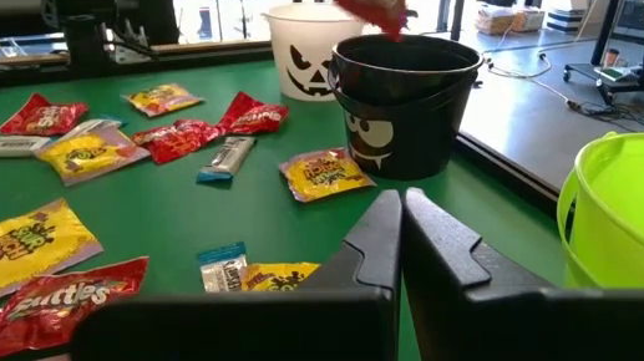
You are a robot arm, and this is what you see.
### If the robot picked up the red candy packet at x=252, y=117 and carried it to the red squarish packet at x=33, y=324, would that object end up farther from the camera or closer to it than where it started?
closer

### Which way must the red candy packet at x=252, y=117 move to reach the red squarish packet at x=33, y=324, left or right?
left

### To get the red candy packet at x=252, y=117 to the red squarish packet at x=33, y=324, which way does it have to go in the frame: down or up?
down

